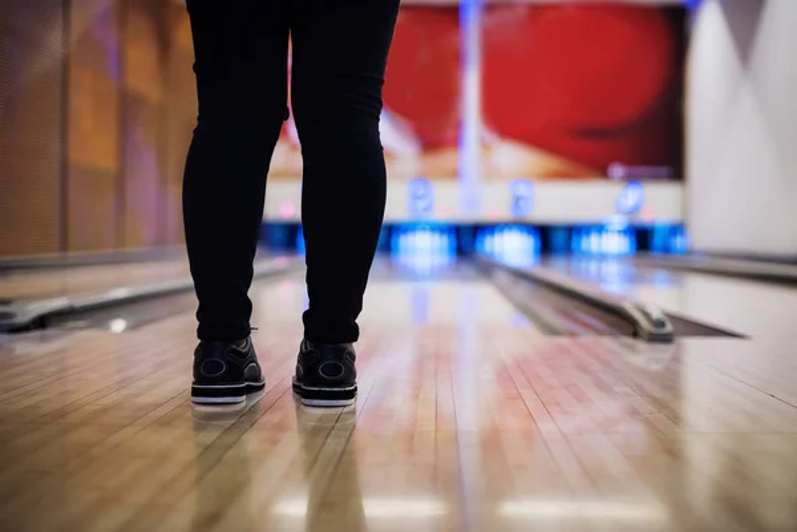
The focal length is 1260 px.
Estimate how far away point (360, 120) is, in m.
1.87
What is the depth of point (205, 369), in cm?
187.0
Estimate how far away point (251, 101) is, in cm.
185.9
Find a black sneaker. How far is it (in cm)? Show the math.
Pixel: (225, 373)
Edge pixels: (191, 385), (259, 365)
Apparent span = √((259 − 191)² + (385 − 365)²) = 71 px
Physical span ≈ 10.5 cm
Depth = focal length × physical span ÷ apparent span = 1260 × 10.5 ÷ 71 = 186.3 cm
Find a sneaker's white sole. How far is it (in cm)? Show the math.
Pixel: (226, 399)
Edge pixels: (191, 397), (265, 387)
Apparent span = √((265 − 191)² + (397 − 387)²) = 75 px
Physical span ≈ 11.0 cm
Depth = focal length × physical span ÷ apparent span = 1260 × 11.0 ÷ 75 = 184.8 cm
